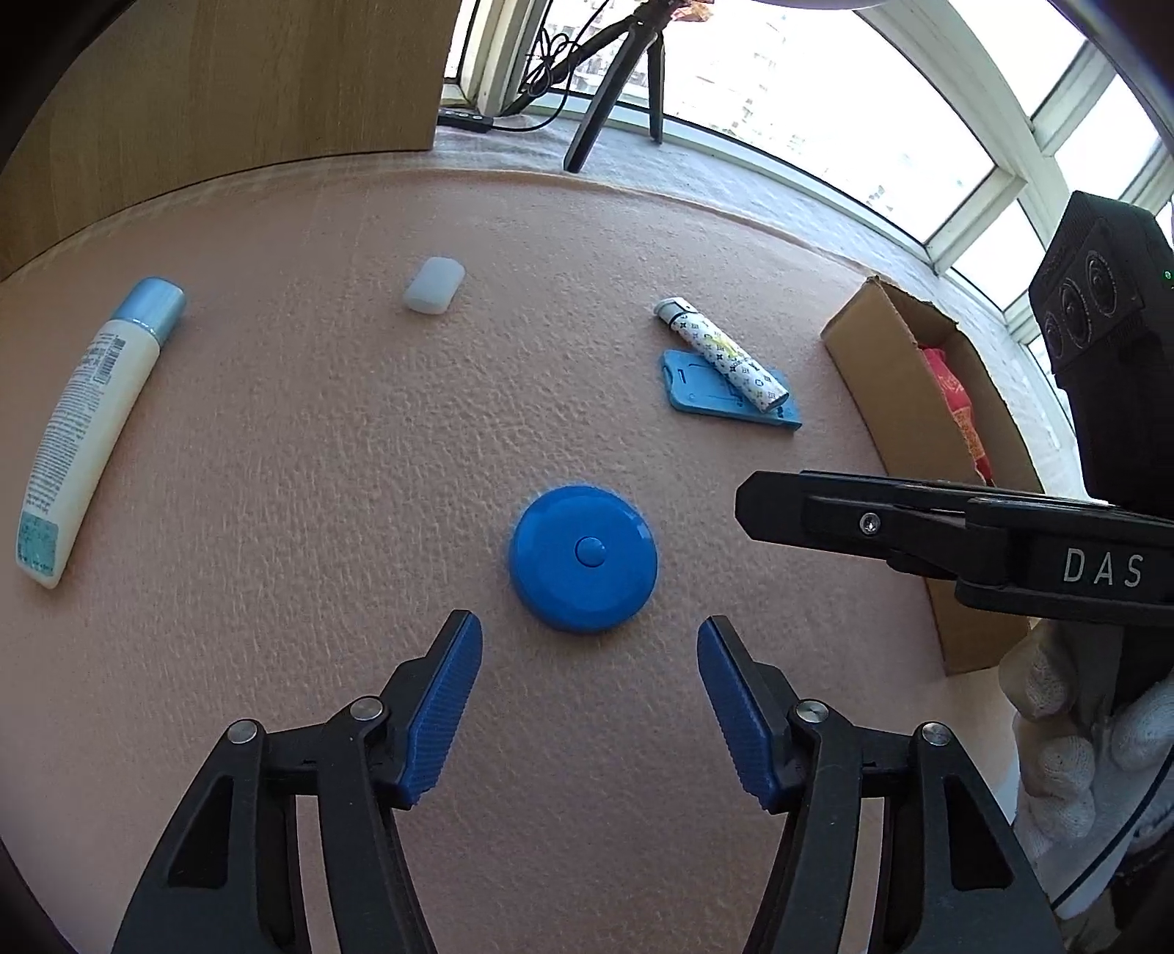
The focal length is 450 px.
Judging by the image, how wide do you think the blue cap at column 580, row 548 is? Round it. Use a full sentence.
In reality, the blue cap at column 580, row 548 is 5 centimetres wide.

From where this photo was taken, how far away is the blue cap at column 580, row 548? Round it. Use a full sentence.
From where the picture was taken, the blue cap at column 580, row 548 is about 15 centimetres away.

